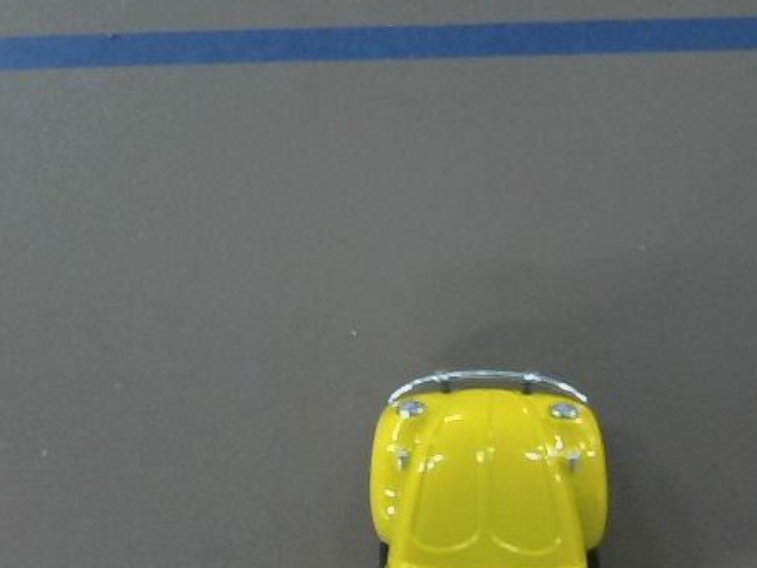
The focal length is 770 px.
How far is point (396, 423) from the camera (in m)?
0.152
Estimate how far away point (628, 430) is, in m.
0.186
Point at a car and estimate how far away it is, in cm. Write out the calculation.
Location: (486, 518)
Endpoints: (370, 511), (608, 511)
Size in pixels = 608 − 370 = 238 px
Physical size ≈ 4.5 cm
Depth = focal length × physical size ÷ size in pixels = 770 × 4.5 ÷ 238 = 14.6 cm
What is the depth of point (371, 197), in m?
0.202
